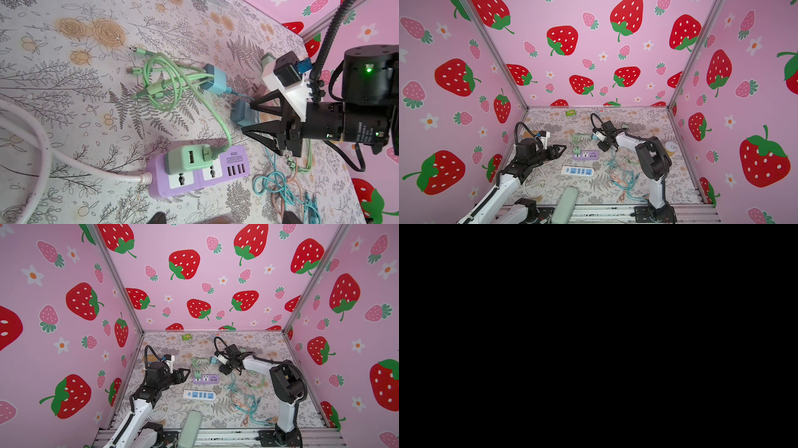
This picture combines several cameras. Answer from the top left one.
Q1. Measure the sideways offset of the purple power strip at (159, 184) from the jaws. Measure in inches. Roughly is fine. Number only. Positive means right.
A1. -3

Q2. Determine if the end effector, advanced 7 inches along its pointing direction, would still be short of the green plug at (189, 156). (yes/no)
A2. No

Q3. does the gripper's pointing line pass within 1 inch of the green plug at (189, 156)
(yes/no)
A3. No

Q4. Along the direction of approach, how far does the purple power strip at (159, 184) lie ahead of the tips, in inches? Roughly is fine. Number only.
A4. 4

